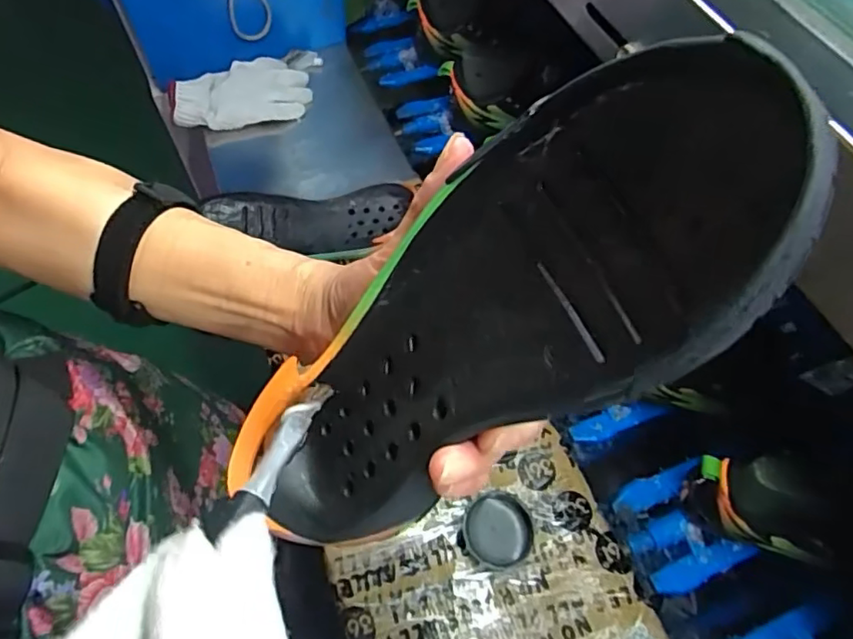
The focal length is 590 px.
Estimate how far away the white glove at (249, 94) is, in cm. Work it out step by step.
Edge pixels: (171, 107), (309, 84)
Physical span ≈ 18.9 cm
Span in the image = √((309 - 171)² + (107 - 84)²) = 140 px
Depth = focal length × physical span / span in the image = 590 × 18.9 / 140 = 79.7 cm
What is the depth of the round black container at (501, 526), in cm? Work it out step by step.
Edge pixels: (495, 491), (495, 571)
Physical span ≈ 7.0 cm
Span in the image = 571 - 491 = 80 px
Depth = focal length × physical span / span in the image = 590 × 7.0 / 80 = 51.6 cm
